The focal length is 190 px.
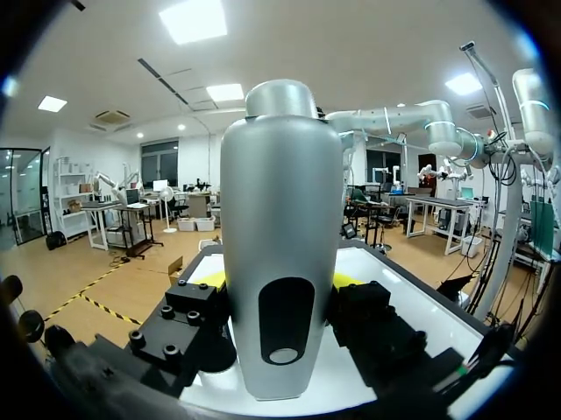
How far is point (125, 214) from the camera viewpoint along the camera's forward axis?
6.577 ft

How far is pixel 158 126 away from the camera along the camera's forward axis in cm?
364.0

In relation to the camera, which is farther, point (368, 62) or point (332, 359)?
point (368, 62)

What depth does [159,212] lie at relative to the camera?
185.12 inches

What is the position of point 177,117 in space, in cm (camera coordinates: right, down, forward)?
(-231.6, -194.4, 338.3)

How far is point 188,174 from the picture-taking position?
5.12m

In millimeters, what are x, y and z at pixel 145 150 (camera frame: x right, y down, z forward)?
(-4516, -1782, 4848)

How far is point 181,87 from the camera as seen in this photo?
7.324ft

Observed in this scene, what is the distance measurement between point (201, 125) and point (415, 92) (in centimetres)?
493.5

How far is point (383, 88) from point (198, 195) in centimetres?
427.9

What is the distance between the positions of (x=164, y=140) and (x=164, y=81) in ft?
11.74

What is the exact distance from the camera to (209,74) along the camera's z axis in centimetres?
207.9

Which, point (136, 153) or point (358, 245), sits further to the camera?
point (136, 153)

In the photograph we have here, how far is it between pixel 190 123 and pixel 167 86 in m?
1.97

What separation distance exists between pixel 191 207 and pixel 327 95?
3724 millimetres

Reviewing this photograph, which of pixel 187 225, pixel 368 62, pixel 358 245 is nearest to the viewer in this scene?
pixel 358 245

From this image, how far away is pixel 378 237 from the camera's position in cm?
293.1

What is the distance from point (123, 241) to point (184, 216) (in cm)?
233.9

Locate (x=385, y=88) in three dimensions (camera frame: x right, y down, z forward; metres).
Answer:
(1.814, -1.997, 2.371)

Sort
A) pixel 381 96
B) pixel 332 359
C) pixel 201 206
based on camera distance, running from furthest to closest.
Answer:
pixel 201 206 → pixel 381 96 → pixel 332 359

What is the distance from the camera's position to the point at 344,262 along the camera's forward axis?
0.55 meters

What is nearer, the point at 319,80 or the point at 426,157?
the point at 319,80

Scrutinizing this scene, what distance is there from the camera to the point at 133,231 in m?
2.31
